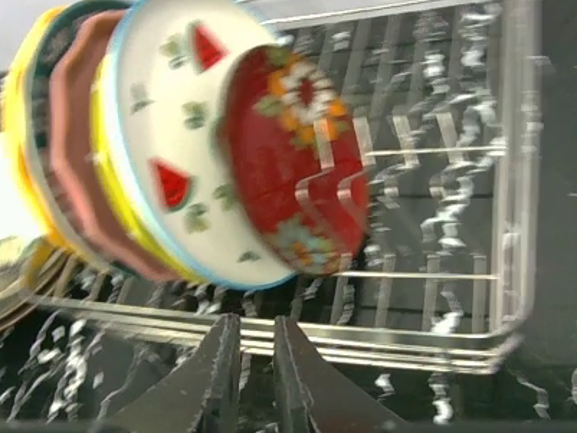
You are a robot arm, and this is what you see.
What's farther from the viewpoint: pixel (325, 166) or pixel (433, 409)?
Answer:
pixel (325, 166)
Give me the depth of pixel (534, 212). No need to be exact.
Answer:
16 inches
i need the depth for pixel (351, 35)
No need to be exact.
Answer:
23 inches
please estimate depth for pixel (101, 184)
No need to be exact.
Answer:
13 inches
